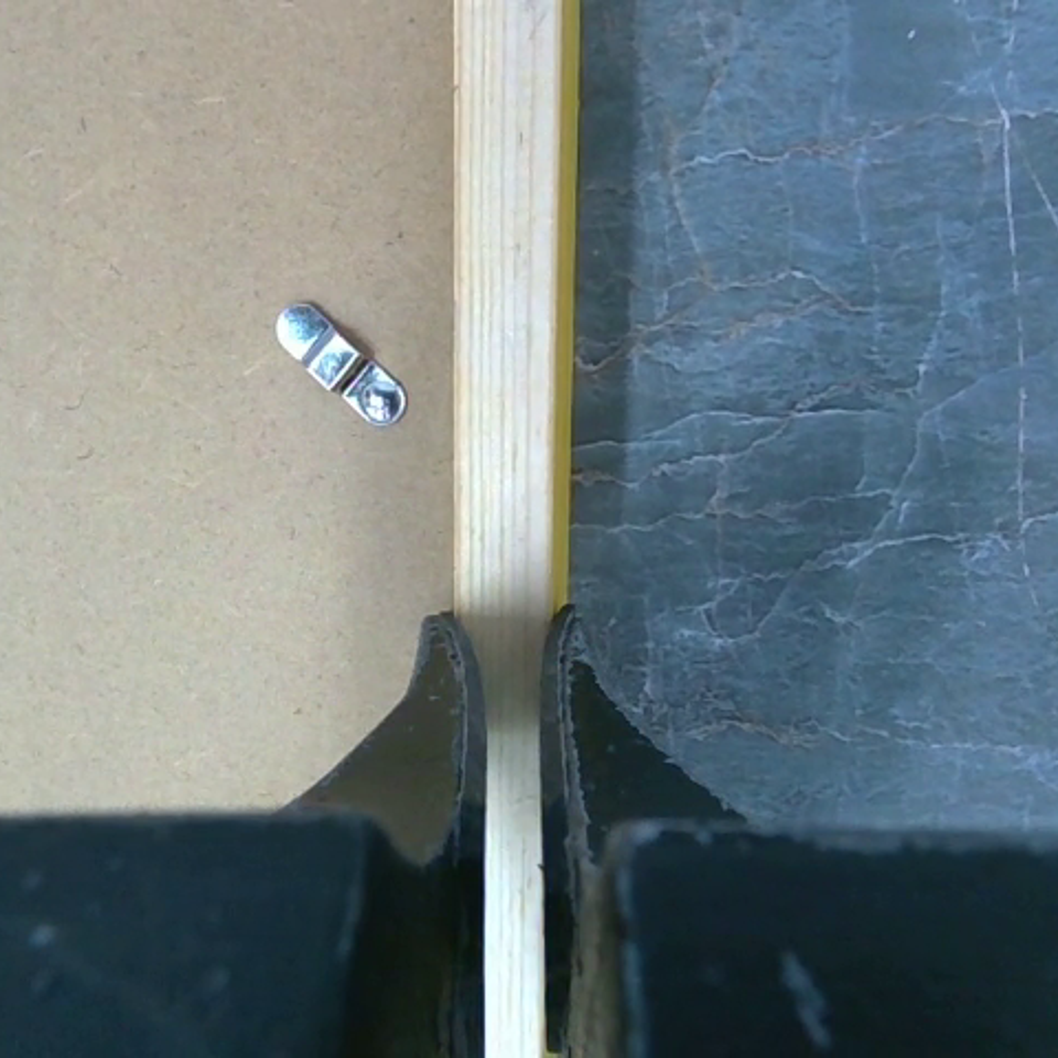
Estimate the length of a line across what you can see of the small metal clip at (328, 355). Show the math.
True size: about 2.6 cm
Edges: (281, 313), (397, 418)
Size in pixels = sqrt((397 - 281)^2 + (418 - 313)^2) = 156 px
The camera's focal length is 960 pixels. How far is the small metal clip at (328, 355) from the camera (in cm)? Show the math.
Depth = focal length * true size / size in pixels = 960 * 2.6 / 156 = 16.0 cm
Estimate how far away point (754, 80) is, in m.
0.141
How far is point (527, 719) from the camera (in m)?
0.100
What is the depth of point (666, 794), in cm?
8.1
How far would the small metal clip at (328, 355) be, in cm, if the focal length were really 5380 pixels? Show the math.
Depth = focal length * true size / size in pixels = 5380 * 2.6 / 156 = 89.7 cm
